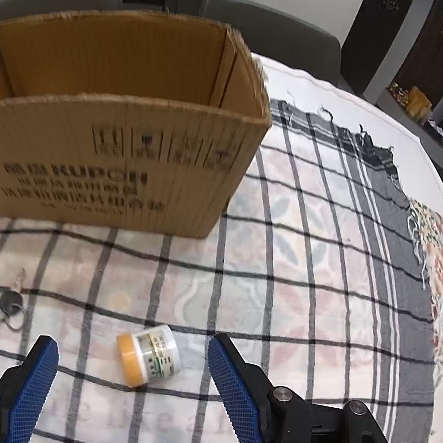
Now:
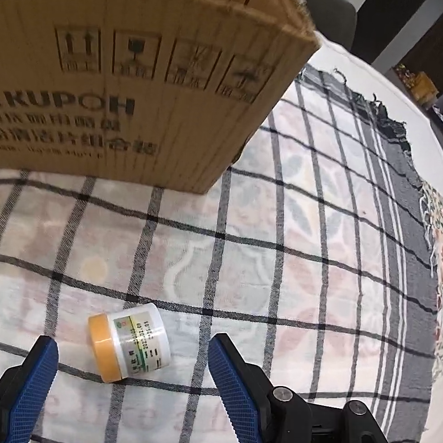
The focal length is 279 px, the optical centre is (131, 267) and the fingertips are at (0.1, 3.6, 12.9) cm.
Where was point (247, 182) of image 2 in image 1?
[241, 226]
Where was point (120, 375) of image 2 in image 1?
[141, 381]
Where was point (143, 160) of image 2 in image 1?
[155, 215]
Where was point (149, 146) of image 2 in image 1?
[159, 205]
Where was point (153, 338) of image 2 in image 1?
[167, 350]
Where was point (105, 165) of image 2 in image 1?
[126, 219]
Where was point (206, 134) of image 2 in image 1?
[200, 195]
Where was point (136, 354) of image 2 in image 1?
[154, 361]
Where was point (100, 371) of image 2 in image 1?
[125, 380]
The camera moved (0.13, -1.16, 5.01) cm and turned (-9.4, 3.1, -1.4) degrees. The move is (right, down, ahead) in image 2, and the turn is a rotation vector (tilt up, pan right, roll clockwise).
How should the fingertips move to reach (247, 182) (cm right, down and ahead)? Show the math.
Same point in image 1: (241, 226)
Lens distortion: too large to triangulate
Depth by eye ≈ 20.9 cm
Right of the camera ≈ 9.6 cm
Down from the camera ≈ -7.0 cm
Offset = (right, down, depth) - fingertips = (9.6, -7.0, 20.9) - (0.1, 3.6, 12.9) = (9.5, -10.6, 8.0) cm
Between the fingers? no
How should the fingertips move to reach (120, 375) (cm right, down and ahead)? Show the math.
Same point in image 1: (141, 381)
Lens distortion: small
Without the rotation = (141, 381) rotated by (9.4, -3.1, 1.4) degrees = (124, 331)
Shift in y = 331 - 375 = -44 px
Pixels from centre = 331 - 267 = 64 px
Depth = (focal length × move down - pixels from centre × move ahead) / shift = (279 × (-1.16) - 64 × 5.01) / (-44) = (-323.64 - 320.64) / (-44) = -644.28 / (-44) = 14.6 cm
Right of the camera ≈ -0.7 cm
Down from the camera ≈ 6.0 cm
Offset = (right, down, depth) - fingertips = (-0.7, 6.0, 14.6) - (0.1, 3.6, 12.9) = (-0.8, 2.4, 1.7) cm
Between the fingers? no
